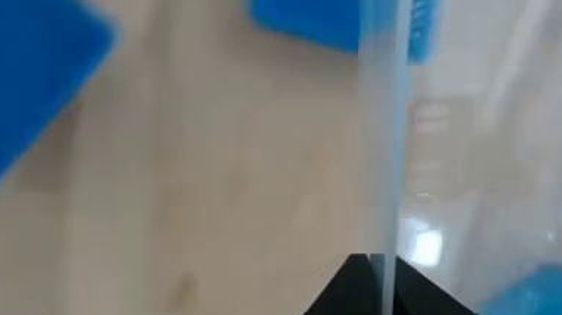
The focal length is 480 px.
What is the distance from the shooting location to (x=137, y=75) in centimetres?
30.7

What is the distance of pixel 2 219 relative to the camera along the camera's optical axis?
29.0cm

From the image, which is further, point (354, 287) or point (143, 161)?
point (143, 161)

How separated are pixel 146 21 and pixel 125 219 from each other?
4.87 inches

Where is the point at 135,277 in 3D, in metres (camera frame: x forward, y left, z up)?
(0.311, 0.093, -0.078)

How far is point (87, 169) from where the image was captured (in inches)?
11.87

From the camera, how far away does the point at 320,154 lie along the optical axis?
0.342 metres

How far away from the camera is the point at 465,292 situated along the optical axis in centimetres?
34.7

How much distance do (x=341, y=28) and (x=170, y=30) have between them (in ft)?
0.375

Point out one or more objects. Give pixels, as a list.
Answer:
- clear basket (558,116)

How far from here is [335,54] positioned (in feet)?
1.119

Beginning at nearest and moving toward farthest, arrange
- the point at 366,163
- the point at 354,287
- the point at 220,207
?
1. the point at 354,287
2. the point at 220,207
3. the point at 366,163

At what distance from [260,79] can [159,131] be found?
0.075 meters

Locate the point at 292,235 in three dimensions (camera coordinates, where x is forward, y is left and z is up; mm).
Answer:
(339, -9, -56)

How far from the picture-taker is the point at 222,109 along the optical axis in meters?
0.321

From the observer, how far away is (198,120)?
0.318 metres

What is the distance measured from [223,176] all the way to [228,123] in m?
0.035

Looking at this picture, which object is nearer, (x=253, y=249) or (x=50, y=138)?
(x=50, y=138)
